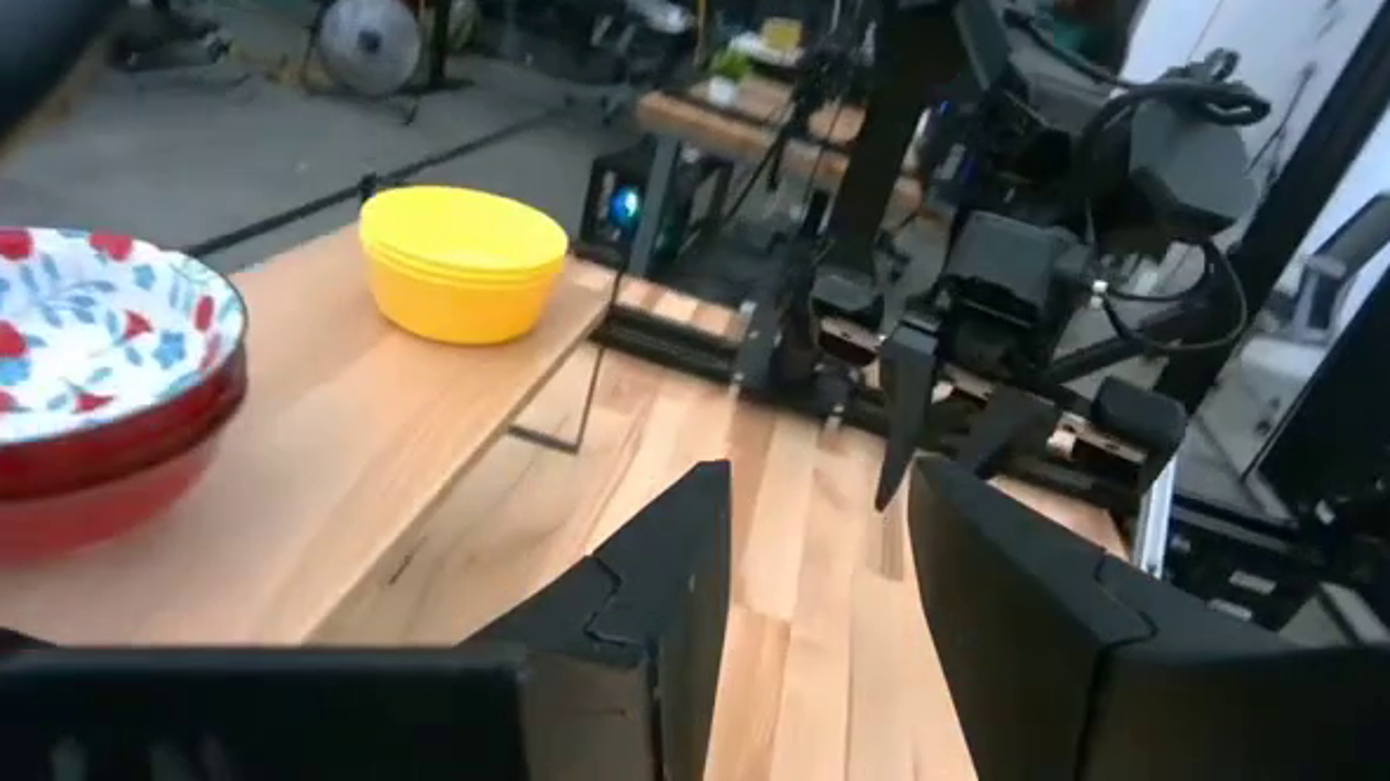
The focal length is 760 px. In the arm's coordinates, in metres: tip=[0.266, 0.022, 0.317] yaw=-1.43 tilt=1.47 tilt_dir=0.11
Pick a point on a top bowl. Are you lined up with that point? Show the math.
Top bowl: pixel (123, 318)
Spot straight below the gripper: below the picture
Gap right in the picture ≈ -0.231 m
Gap up in the picture ≈ 0.171 m
Picture right, in the arm's axes = (cos(yaw), sin(yaw)) = (cos(-1.43), sin(-1.43)) = (0.140, -0.990)
Picture up, in the arm's axes = (-sin(yaw), cos(yaw)) = (0.990, 0.140)
Move = gap right · picture right + gap up · picture up = -0.231 · (0.140, -0.990) + 0.171 · (0.990, 0.140) = (0.137, 0.253) m
Target = tip + move = (0.266, 0.022) + (0.137, 0.253) = (0.403, 0.275) m
Length of the move = √(0.137² + 0.253²) = 0.288 m
Lined up (within 0.02 m)? 0.288 ≥ 0.02, so no
